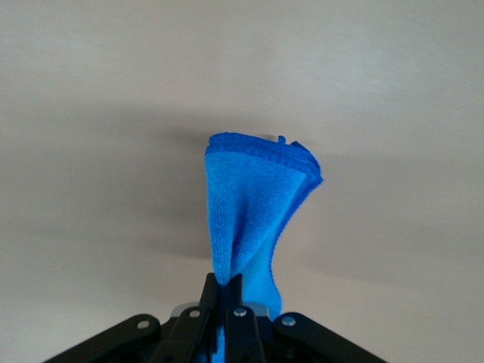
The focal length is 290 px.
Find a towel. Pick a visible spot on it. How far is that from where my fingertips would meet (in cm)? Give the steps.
Where the fingertips would meet: pixel (224, 289), depth ≈ 16.4 cm
Towel: pixel (259, 178), depth ≈ 15.4 cm
Forward = object depth − fingertip depth = 15.4 − 16.4 = -1.0 cm
Right of the fingertips ≈ 1.9 cm
Down from the fingertips ≈ -6.2 cm
Distance = √(forward² + right² + down²) = √((-1.0)² + 1.9² + (-6.2)²) = 6.6 cm
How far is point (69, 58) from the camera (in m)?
0.32
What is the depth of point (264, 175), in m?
0.15
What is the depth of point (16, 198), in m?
0.37
